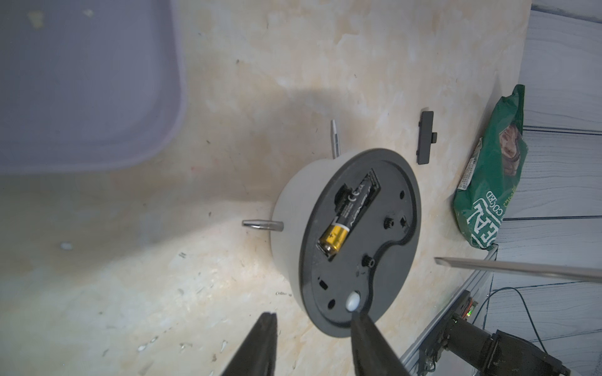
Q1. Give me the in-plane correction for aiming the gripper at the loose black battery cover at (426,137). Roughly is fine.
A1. 139 mm right and 36 mm up to line up with the loose black battery cover at (426,137).

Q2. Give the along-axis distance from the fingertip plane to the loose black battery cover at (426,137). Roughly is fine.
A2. Something like 185 mm.

